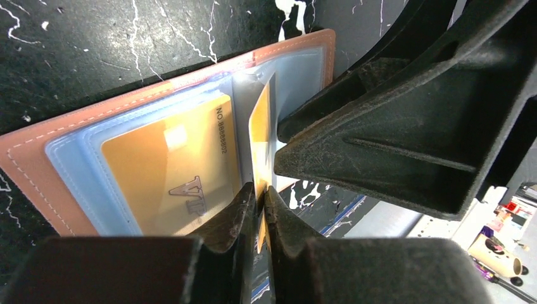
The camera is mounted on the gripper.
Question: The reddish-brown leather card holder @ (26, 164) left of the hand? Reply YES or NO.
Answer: YES

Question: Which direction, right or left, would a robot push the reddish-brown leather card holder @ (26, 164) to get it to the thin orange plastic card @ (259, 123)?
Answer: Right

